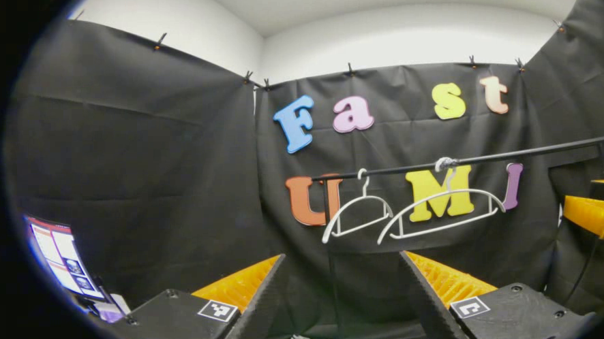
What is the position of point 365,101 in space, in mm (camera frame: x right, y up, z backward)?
(303, 385, -1011)

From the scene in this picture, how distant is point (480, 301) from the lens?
0.167ft

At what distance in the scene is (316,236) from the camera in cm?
101.7

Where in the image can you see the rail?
[468, 160]

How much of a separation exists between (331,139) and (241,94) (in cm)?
59.1

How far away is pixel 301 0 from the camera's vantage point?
55.87 inches

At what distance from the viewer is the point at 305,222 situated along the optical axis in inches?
41.39

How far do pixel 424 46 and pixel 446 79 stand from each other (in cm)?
53.1

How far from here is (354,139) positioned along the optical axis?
100.4cm

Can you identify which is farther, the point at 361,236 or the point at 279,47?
the point at 279,47

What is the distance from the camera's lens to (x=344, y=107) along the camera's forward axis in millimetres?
1054

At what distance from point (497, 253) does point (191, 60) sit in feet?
5.725

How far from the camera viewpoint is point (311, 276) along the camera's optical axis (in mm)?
997

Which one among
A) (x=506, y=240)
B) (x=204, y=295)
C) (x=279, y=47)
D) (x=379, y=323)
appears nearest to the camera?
(x=204, y=295)

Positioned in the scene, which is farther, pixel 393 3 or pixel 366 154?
pixel 393 3

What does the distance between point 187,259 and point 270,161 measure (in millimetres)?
699

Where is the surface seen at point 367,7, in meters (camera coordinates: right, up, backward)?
(0.479, 1.633, -1.392)

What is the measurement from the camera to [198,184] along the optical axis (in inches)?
34.67
